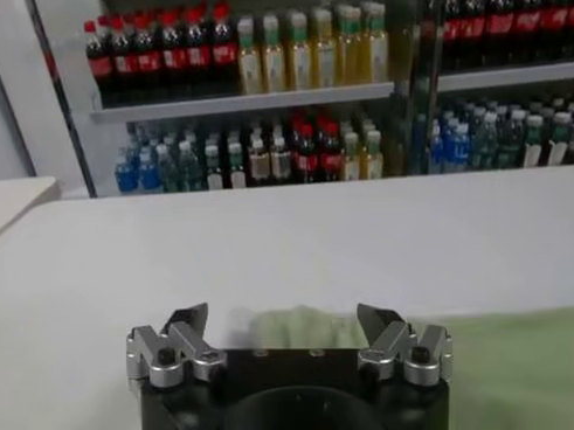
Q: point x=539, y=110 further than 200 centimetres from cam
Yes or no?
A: no
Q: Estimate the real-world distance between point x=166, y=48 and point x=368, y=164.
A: 67.3 centimetres
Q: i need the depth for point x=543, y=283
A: 25.0 centimetres
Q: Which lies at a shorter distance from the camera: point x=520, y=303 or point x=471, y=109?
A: point x=520, y=303
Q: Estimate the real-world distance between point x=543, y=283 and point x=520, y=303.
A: 2.8 centimetres
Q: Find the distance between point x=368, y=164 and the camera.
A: 120.6 centimetres
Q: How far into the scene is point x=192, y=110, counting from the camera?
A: 107.4 centimetres
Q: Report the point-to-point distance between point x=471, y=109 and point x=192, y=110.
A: 86.3 centimetres
